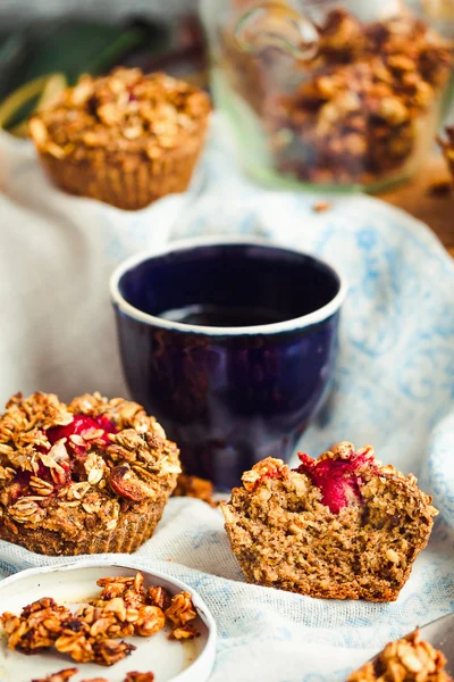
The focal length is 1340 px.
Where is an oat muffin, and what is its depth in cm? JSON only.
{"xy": [328, 524], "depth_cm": 43.4}
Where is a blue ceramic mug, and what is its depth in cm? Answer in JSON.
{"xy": [228, 347], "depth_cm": 47.3}
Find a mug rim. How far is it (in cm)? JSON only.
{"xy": [223, 331], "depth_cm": 47.0}
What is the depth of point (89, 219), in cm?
55.5
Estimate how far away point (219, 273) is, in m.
0.539
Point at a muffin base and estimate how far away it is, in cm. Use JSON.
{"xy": [124, 176], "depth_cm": 54.8}
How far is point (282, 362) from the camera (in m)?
0.479
